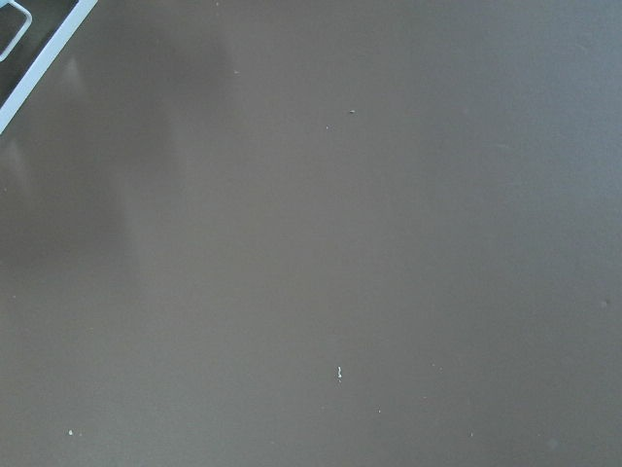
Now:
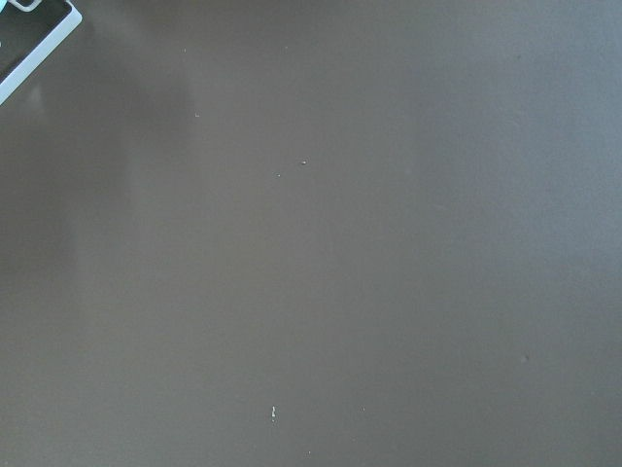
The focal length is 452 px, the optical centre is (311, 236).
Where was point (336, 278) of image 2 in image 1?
[395, 232]
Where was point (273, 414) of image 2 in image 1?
[339, 375]
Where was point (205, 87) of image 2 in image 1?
[241, 40]
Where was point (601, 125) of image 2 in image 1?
out of view
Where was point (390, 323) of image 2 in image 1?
[455, 275]
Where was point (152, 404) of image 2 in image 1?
[217, 371]
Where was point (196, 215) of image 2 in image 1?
[244, 177]
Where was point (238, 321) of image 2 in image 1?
[296, 283]
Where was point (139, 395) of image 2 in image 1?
[203, 363]
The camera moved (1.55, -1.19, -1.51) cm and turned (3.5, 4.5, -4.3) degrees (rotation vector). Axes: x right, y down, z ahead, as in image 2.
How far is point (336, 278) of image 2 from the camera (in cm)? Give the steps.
Same point in image 1: (395, 232)
Lens distortion: small
With the camera's turn undone = (395, 232) rotated by (-3.5, -4.5, 4.3) degrees = (358, 264)
Parallax in x = 358 - 336 = 22 px
Pixels from centre = 358 - 311 = 47 px
Depth = (focal length * move right - pixels from centre * move ahead) / parallax = (452 * 1.55 - 47 * (-1.51)) / 22 = (700.6 - (-70.97)) / 22 = 771.57 / 22 = 35.1 cm
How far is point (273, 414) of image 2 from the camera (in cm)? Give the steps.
Same point in image 1: (339, 375)
Lens distortion: small
With the camera's turn undone = (339, 375) rotated by (-3.5, -4.5, 4.3) degrees = (292, 406)
Parallax in x = 292 - 273 = 19 px
Pixels from centre = 292 - 311 = -19 px
Depth = (focal length * move right - pixels from centre * move ahead) / parallax = (452 * 1.55 - (-19) * (-1.51)) / 19 = (700.6 - 28.69) / 19 = 671.91 / 19 = 35.4 cm
